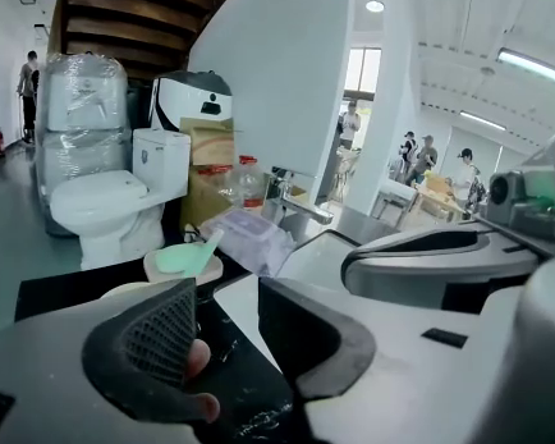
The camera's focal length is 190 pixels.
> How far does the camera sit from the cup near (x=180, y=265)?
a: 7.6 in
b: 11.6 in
b: 11.6 in
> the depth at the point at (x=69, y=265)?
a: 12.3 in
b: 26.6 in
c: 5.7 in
b: 26.6 in
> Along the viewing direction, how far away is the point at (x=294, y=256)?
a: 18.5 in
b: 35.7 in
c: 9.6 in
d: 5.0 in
a: 18.5 in
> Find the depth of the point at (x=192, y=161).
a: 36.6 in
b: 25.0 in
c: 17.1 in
a: 36.6 in
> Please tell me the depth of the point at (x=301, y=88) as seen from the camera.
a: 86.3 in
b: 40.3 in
b: 40.3 in
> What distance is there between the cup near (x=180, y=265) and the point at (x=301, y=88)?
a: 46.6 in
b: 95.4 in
a: 46.6 in
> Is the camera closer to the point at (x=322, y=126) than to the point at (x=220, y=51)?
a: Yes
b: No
a: Yes
